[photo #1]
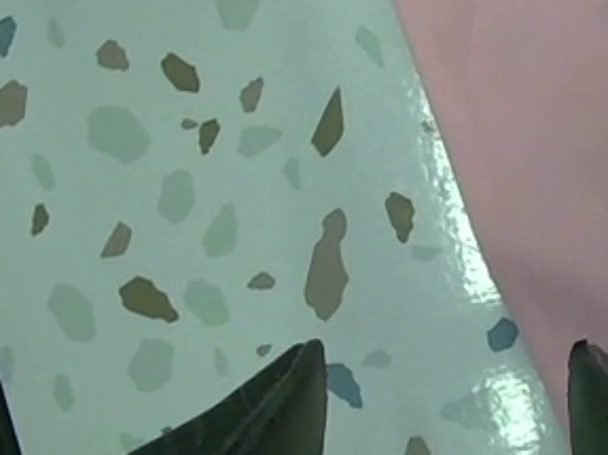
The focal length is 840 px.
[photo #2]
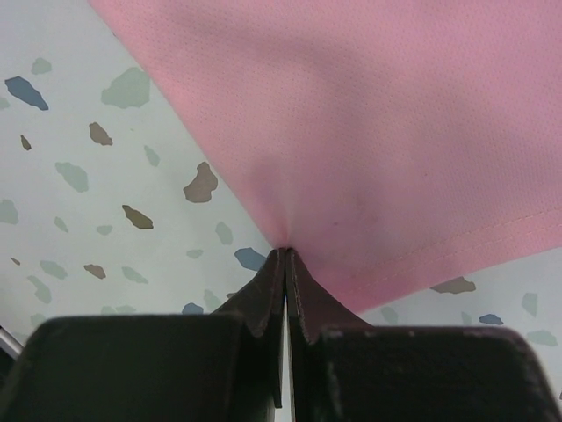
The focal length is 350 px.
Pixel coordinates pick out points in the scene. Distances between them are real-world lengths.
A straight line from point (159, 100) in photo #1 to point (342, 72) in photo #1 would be 56mm long.
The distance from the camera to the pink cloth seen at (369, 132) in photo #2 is 119mm.
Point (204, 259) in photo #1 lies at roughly 250mm from the camera.
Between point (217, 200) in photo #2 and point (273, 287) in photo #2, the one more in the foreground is point (273, 287) in photo #2.
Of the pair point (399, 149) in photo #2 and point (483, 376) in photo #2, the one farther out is point (399, 149) in photo #2.
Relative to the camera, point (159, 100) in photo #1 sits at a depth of 250mm.
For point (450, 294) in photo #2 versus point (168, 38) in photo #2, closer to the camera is point (168, 38) in photo #2.
